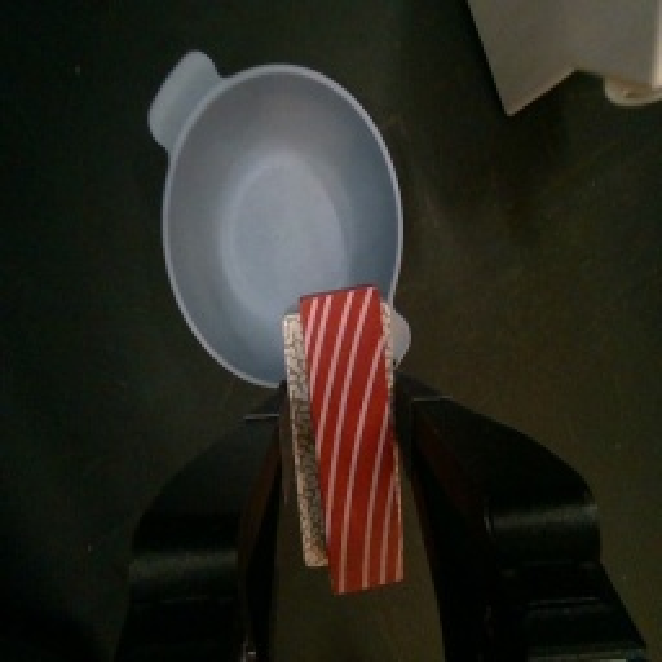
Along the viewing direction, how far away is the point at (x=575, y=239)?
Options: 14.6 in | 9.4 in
9.4 in
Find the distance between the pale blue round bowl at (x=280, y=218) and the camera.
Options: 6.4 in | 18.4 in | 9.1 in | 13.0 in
9.1 in
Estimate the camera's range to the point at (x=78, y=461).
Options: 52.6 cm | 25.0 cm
25.0 cm
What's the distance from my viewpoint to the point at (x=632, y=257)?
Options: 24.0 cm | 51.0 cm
24.0 cm
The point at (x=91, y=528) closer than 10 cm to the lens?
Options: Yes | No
No
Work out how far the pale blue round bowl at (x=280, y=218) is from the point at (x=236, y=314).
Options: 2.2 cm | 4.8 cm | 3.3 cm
4.8 cm
